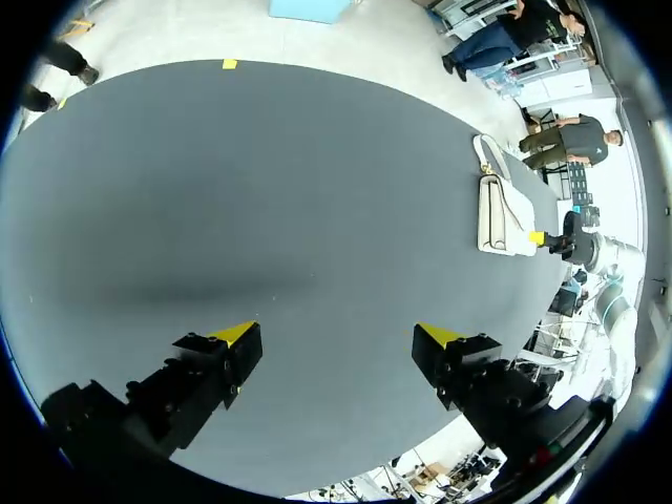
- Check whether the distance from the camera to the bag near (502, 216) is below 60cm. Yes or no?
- yes
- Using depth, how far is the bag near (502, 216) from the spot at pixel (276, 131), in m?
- About 0.386m.
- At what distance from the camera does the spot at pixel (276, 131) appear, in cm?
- 19.4cm, roughly.
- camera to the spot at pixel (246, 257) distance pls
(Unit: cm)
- It's about 19.1cm away.
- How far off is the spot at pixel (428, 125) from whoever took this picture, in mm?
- 282mm.
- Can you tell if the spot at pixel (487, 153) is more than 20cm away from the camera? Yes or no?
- yes
